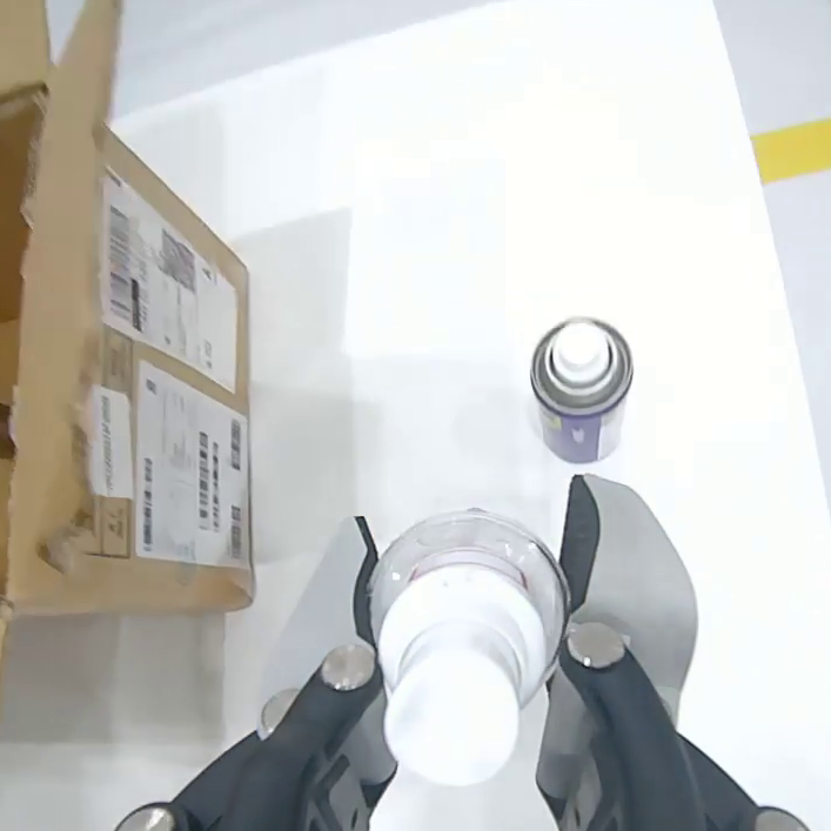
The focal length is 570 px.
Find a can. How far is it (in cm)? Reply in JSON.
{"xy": [581, 361], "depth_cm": 23.2}
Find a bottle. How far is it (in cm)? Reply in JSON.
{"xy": [466, 594], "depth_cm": 9.3}
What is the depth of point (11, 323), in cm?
42.3
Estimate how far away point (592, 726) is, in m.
0.078
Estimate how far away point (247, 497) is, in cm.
36.9
